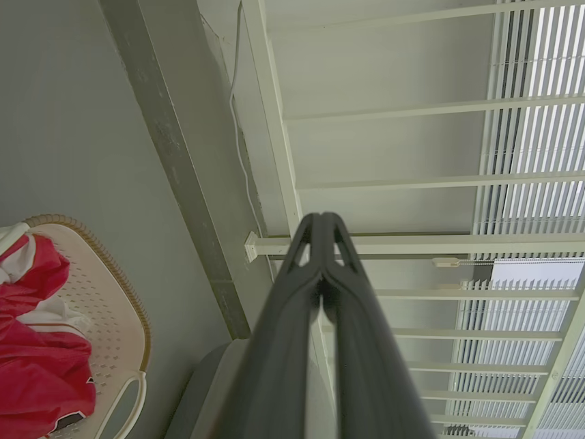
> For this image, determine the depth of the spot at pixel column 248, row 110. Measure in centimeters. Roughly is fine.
About 103 centimeters.
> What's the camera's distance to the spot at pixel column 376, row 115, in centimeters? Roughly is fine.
Roughly 78 centimeters from the viewpoint.
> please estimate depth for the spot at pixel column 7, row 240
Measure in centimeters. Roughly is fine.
Around 30 centimeters.
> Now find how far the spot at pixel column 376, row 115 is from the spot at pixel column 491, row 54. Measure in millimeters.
The distance is about 306 millimeters.
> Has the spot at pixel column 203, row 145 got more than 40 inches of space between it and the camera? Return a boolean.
false
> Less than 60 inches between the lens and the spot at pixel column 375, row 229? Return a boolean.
true
